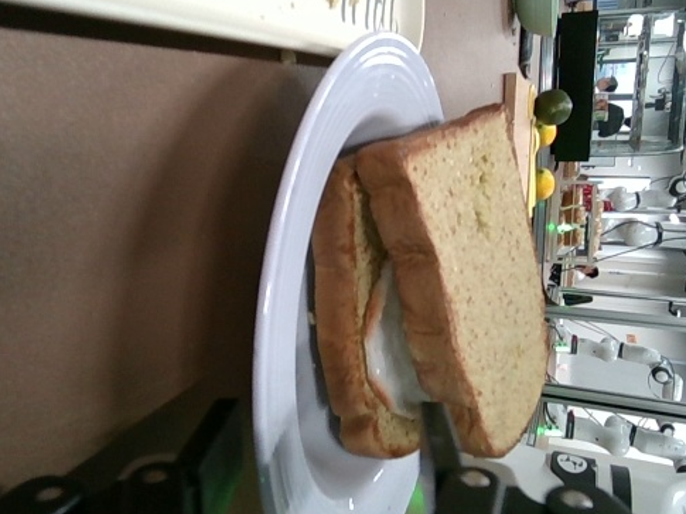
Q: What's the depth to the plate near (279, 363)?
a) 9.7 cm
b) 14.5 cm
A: b)
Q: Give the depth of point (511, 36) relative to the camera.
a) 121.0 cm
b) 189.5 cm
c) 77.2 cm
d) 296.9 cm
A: c)
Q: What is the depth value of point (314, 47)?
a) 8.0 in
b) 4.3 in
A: a)
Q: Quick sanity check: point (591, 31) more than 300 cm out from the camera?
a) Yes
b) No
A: b)
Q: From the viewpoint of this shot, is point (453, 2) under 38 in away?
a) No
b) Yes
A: b)
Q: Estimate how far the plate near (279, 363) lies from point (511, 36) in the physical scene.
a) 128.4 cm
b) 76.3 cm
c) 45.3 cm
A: b)
